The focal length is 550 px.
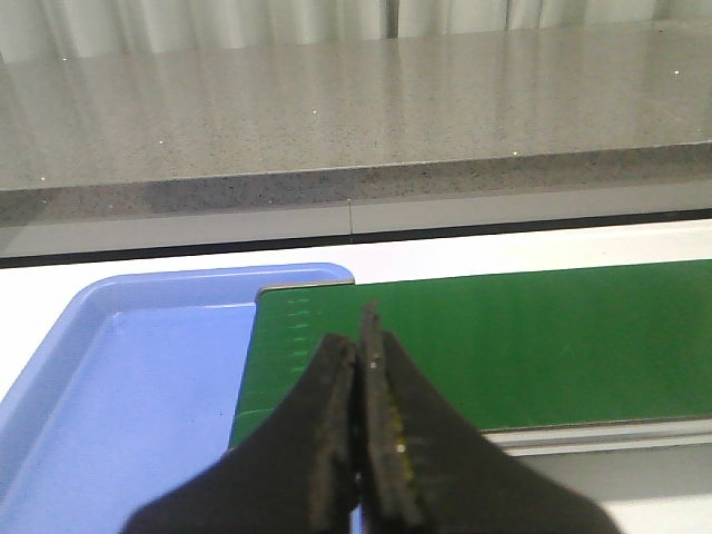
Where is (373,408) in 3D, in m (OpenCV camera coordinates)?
(0.003, 0.026, 0.086)

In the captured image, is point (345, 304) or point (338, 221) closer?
point (345, 304)

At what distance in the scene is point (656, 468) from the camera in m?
0.358

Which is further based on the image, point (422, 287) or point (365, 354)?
point (422, 287)

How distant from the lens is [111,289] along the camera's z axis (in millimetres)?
521

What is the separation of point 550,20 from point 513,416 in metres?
0.911

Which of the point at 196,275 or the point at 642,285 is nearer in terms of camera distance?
the point at 642,285

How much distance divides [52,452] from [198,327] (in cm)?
14.9

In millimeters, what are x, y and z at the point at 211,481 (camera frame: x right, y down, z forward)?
(-16, 26, 61)

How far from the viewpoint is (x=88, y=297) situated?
1.668 feet

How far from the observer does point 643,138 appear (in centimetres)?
56.9

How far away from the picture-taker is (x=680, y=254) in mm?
570

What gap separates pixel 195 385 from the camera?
443 mm

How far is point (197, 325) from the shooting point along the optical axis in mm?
508

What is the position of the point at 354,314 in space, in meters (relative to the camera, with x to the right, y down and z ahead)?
(-0.002, 0.051, 0.405)

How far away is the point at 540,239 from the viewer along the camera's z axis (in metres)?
0.605

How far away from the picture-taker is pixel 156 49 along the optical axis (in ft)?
3.376

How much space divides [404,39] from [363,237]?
56.1 centimetres

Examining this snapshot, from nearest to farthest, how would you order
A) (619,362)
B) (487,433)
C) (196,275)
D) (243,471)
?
(243,471)
(487,433)
(619,362)
(196,275)

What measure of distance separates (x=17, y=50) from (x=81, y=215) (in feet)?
2.131

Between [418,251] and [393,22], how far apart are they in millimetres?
597

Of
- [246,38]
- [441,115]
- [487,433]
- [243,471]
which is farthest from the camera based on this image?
[246,38]

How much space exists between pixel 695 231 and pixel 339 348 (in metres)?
0.628
